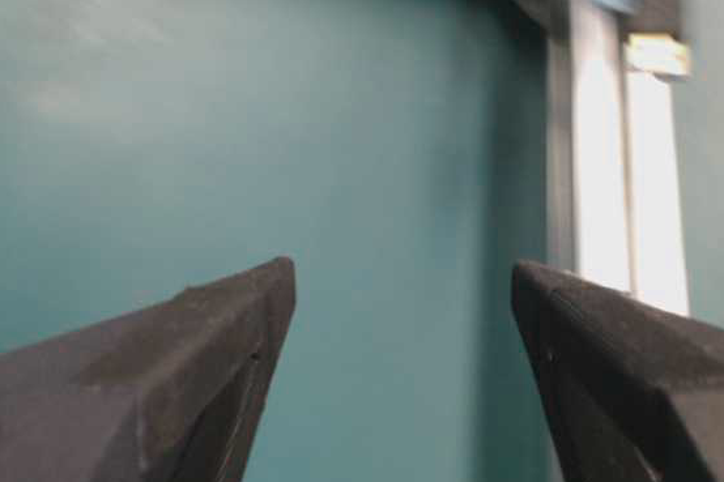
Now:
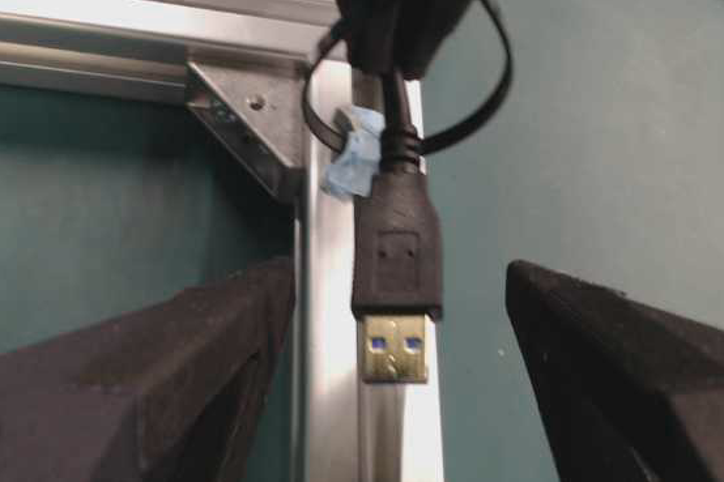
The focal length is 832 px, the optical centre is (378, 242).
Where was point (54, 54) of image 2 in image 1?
out of view
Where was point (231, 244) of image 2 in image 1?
[506, 56]
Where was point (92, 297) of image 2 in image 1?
[421, 74]
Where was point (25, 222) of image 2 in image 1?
[379, 24]
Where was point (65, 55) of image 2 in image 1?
out of view
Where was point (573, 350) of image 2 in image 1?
on the gripper
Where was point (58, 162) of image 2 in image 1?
out of view
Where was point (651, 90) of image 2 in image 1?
out of view
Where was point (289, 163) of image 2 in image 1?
out of view
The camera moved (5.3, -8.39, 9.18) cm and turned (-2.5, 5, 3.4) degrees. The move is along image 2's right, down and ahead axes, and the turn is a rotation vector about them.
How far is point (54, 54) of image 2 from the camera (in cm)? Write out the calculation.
Match in image 1: out of view, so can't triangulate
Depth by eye ≈ 21.2 cm
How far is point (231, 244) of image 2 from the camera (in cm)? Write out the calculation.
Match in image 1: (506, 56)
Lens distortion: small
Corrected for the turn = (506, 56) rotated by (2.5, -5, -3.4) degrees = (421, 14)
Parallax in y = 14 - 244 = -230 px
Pixels from centre = 14 - 242 = -228 px
Depth = (focal length * move down - pixels from centre * move ahead) / parallax = (832 * (-8.39) - (-228) * 9.18) / (-230) = (-6980.48 - (-2093.04)) / (-230) = -4887.44 / (-230) = 21.2 cm
